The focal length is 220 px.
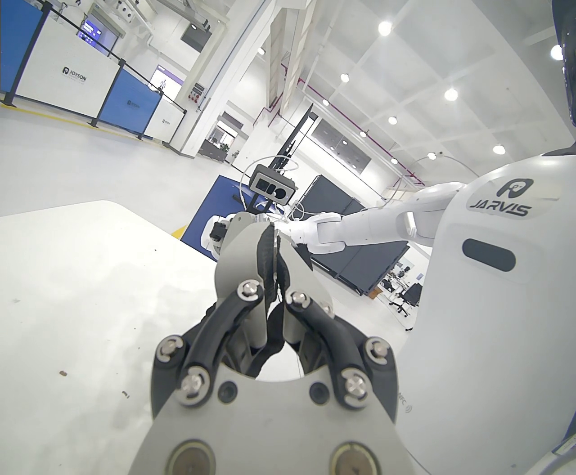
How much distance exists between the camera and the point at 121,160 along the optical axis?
2804mm

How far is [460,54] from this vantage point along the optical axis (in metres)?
2.883

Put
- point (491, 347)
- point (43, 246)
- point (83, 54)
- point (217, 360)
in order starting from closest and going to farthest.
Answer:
1. point (217, 360)
2. point (491, 347)
3. point (43, 246)
4. point (83, 54)

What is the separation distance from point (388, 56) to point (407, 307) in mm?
5522

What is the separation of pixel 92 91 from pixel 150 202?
2.357 meters

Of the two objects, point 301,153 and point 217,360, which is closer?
point 217,360

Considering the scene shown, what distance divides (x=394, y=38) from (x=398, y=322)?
5388 millimetres

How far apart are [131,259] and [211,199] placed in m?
0.750

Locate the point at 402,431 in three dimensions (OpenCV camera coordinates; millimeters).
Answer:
(171, 255, 269)

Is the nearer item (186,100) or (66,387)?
(66,387)

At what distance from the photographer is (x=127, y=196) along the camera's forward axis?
83.59 inches

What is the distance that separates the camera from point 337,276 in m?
4.492

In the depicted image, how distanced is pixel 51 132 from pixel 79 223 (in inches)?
113.72

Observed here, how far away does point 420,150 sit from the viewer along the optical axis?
5.666 meters

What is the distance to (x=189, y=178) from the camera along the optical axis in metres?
4.089

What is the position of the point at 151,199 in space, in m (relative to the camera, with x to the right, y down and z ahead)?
(-1.404, -0.475, 2.404)

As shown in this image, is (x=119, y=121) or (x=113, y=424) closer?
(x=113, y=424)

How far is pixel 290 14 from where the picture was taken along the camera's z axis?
4.545m

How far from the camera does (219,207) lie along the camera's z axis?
3.959 feet

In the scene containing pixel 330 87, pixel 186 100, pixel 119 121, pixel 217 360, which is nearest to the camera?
pixel 217 360

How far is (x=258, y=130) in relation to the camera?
6753 mm

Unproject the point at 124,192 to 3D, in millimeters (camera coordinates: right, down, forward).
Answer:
(-1541, -503, 2150)

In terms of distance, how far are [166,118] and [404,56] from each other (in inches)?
192.69
